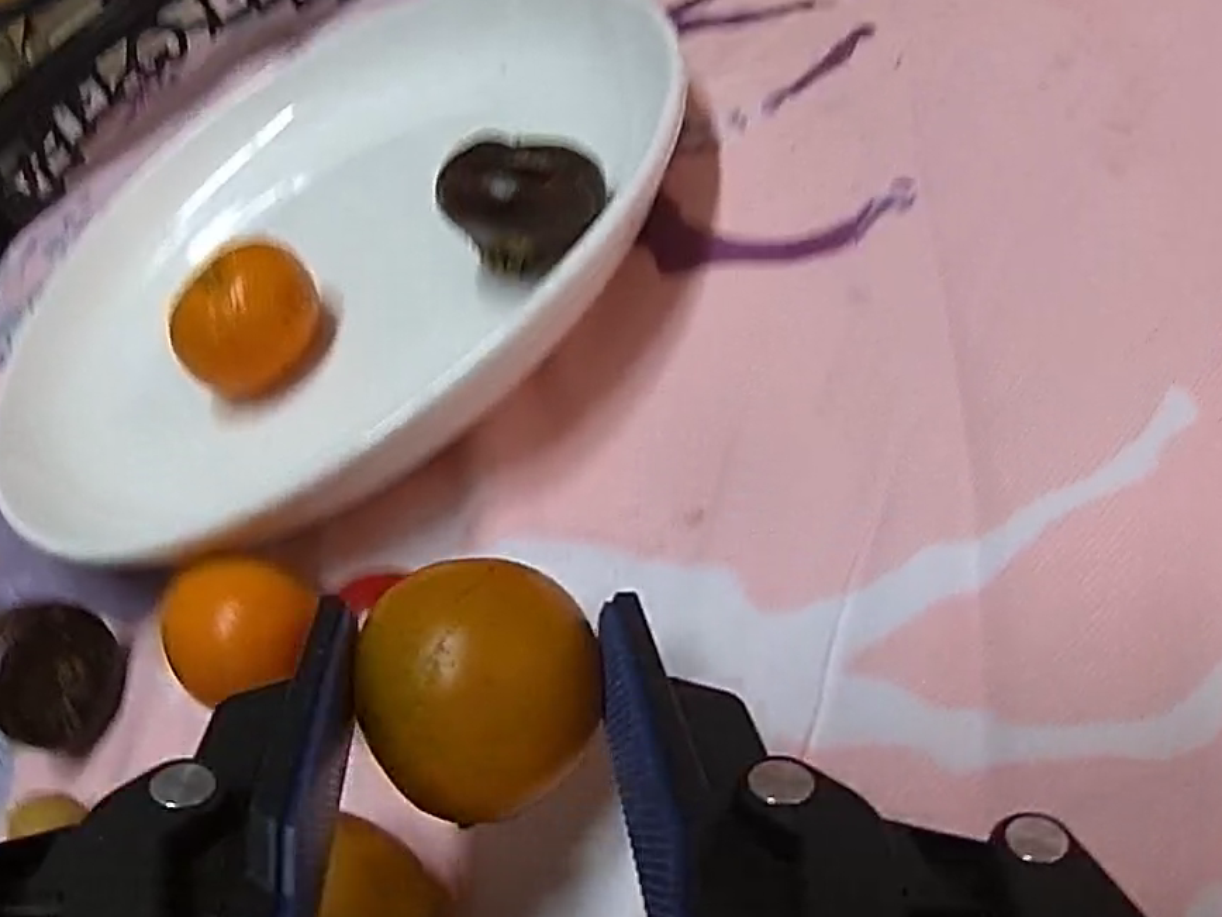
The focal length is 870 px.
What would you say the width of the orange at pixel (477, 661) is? approx. 3.4 centimetres
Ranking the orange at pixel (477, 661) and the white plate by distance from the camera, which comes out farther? the white plate
